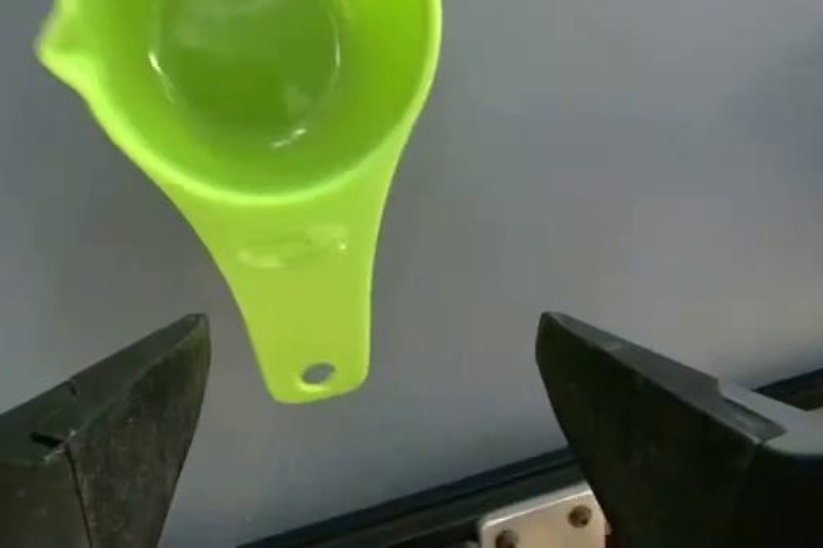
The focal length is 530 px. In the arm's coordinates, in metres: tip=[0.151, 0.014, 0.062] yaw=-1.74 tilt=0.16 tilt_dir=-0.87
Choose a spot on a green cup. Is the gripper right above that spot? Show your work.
Green cup: at (246, 75)
Where the gripper would land: (367, 300)
Offset right in the image ≈ -0.030 m
Offset up in the image ≈ 0.059 m
Image right, in the arm's axes = (cos(yaw), sin(yaw)) = (cos(-1.74), sin(-1.74)) = (-0.168, -0.986)
Image up, in the arm's axes = (-sin(yaw), cos(yaw)) = (0.986, -0.168)
Move = offset right · image right + offset up · image up = -0.030 · (-0.168, -0.986) + 0.059 · (0.986, -0.168) = (0.063, 0.020) m
Target = tip + move = (0.151, 0.014) + (0.063, 0.020) = (0.214, 0.034) m
Length of the move = √(0.063² + 0.020²) = 0.066 m
Lined up (within 0.02 m)? 0.066 ≥ 0.02, so no
